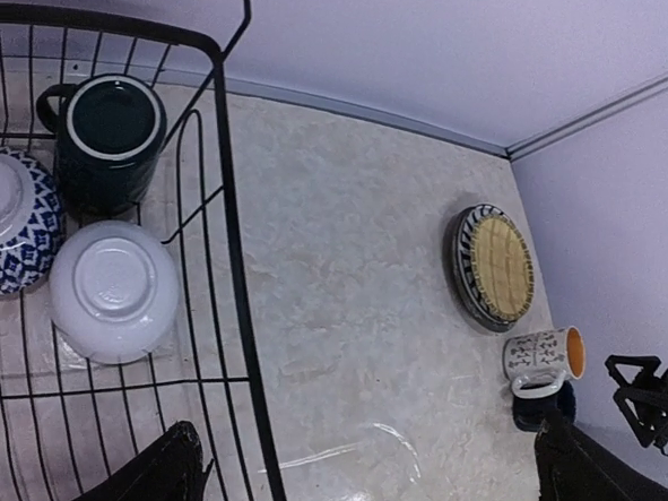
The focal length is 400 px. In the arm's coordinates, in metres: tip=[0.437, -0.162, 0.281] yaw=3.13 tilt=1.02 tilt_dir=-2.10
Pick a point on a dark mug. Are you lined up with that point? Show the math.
Dark mug: pixel (109, 123)
Going straight down, the gripper lands at: (165, 403)
Offset right in the image ≈ -0.090 m
Offset up in the image ≈ 0.176 m
Image right, in the arm's axes = (cos(yaw), sin(yaw)) = (cos(3.13), sin(3.13)) = (-1.000, 0.012)
Image up, in the arm's axes = (-sin(yaw), cos(yaw)) = (-0.012, -1.000)
Move = offset right · image right + offset up · image up = -0.090 · (-1.000, 0.012) + 0.176 · (-0.012, -1.000) = (0.088, -0.177) m
New position = tip + move = (0.437, -0.162) + (0.088, -0.177) = (0.525, -0.339) m
Distance to move = √(0.088² + (-0.177)²) = 0.198 m
Lined up (within 0.02 m)? 0.198 ≥ 0.02, so no
